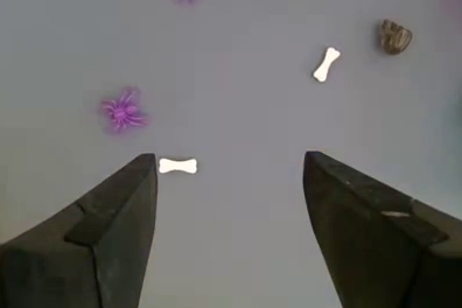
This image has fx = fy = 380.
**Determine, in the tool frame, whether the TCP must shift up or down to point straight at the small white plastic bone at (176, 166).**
Down.

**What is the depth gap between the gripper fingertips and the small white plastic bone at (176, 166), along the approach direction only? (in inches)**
Around 5.0 inches.

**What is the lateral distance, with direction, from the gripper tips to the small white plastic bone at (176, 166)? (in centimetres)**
Left: 2.2 centimetres.

